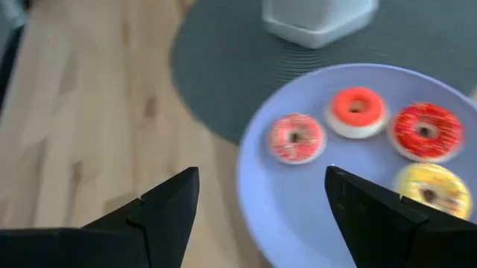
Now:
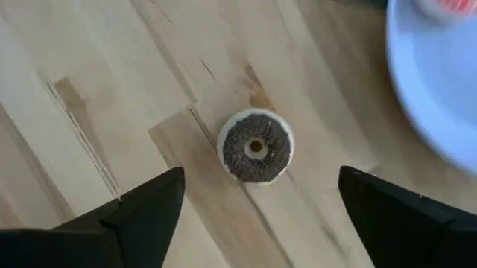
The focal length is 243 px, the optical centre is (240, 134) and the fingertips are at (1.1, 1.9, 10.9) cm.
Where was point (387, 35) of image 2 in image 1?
[237, 165]
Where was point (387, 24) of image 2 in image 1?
[240, 157]
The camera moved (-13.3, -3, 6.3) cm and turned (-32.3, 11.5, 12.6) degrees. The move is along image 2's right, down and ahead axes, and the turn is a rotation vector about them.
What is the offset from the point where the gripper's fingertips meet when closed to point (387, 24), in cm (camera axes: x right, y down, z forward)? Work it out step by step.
Same point in image 1: (240, 157)
Lens distortion: small
With the camera's turn undone = (240, 157) rotated by (32.3, -11.5, -12.6) degrees = (176, 16)
Parallax in x = 176 − 387 = -211 px
Pixels from centre = 176 − 240 = -64 px
Depth = (focal length × move right − pixels from centre × move ahead) / parallax = (243 × (-13.3) − (-64) × 6.3) / (-211) = (-3231.9 − (-403.2)) / (-211) = -2828.7 / (-211) = 13.4 cm
Right of the camera ≈ 8.2 cm
Down from the camera ≈ -6.2 cm
From the fingertips = (right, down, depth) − fingertips = (8.2, -6.2, 13.4) − (1.1, 1.9, 10.9) = (7.1, -8.1, 2.5) cm
Between the fingers? no
